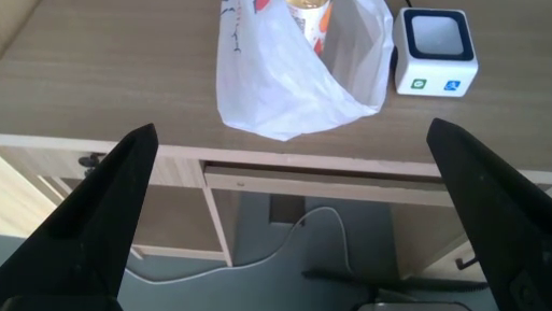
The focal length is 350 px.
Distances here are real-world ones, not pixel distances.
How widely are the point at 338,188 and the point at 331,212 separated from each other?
0.61 metres

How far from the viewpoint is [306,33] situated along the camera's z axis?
0.43 meters

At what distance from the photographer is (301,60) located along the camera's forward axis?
0.33m

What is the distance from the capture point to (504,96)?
1.670ft

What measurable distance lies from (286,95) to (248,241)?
0.79m

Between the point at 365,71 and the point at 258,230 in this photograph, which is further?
the point at 258,230

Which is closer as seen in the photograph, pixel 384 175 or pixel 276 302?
pixel 384 175

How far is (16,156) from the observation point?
0.51m

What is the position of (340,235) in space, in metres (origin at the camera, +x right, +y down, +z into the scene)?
(0.194, 0.243, 1.092)

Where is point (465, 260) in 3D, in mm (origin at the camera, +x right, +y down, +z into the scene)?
(414, 231, 800)

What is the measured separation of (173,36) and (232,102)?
0.727 feet

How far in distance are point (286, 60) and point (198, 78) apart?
19.3 centimetres

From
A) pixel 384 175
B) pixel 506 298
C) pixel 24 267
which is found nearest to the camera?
pixel 24 267

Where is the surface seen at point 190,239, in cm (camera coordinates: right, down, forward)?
(-23.1, 22.9, 95.4)

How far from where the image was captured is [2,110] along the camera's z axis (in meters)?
0.45

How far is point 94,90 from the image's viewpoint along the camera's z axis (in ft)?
1.54

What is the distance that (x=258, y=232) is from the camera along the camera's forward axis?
1.08 meters

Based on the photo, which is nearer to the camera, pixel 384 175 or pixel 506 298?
pixel 506 298

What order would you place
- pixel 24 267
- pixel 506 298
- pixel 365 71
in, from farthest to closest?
pixel 365 71 > pixel 506 298 > pixel 24 267

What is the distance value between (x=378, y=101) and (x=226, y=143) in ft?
0.60

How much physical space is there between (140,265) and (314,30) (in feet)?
2.87

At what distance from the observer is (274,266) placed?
103.2cm

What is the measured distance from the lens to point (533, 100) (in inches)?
19.98
